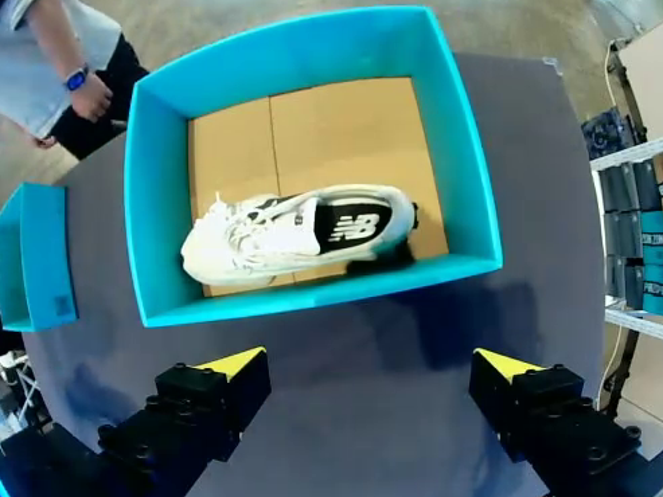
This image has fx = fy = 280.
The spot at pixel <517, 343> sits 0.35 metres from the camera.
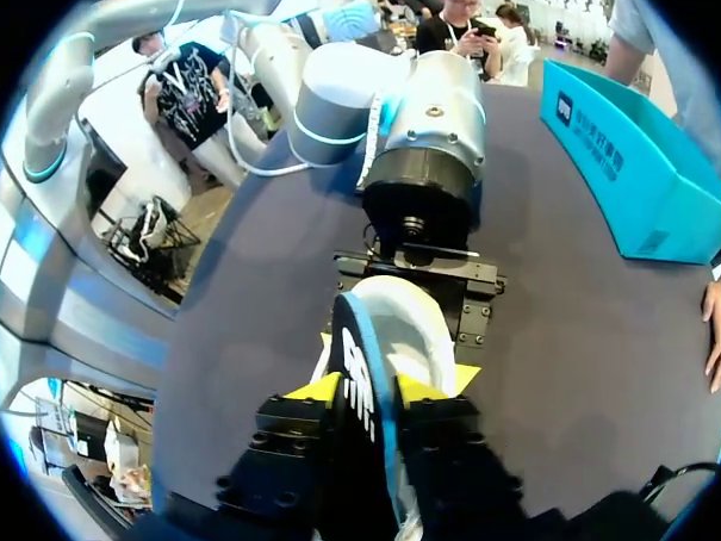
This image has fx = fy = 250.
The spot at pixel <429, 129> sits 0.18 metres from the camera.
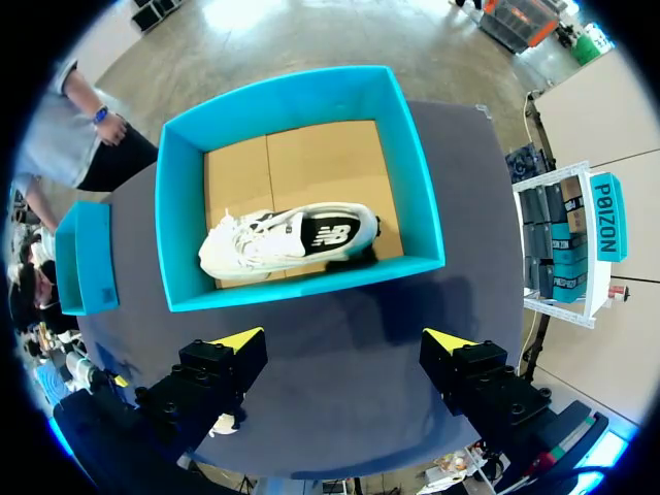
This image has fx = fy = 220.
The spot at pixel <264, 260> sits 0.27 metres from the camera.
